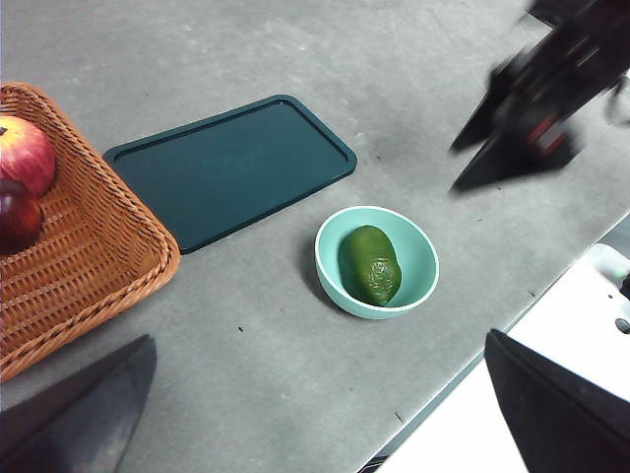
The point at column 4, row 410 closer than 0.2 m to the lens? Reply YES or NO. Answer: NO
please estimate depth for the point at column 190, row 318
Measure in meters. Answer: 0.404
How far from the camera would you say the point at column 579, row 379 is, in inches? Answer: 3.6
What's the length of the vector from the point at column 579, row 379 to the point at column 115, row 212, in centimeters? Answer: 39.2
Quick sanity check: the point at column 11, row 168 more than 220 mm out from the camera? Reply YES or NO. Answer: YES
